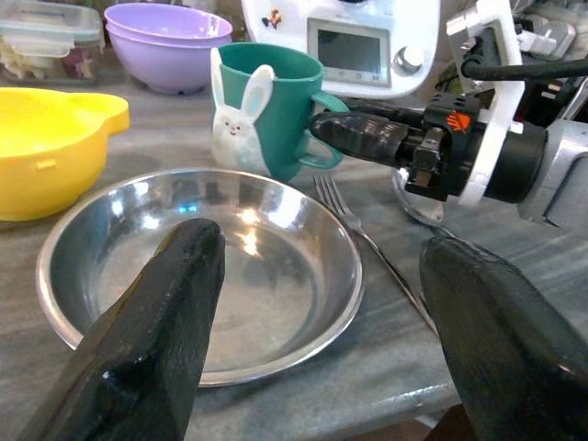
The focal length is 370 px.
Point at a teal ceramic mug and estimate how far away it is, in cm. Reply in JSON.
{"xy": [266, 84], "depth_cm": 23.2}
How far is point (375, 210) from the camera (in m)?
0.31
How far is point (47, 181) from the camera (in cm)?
20.6
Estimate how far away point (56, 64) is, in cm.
39.6
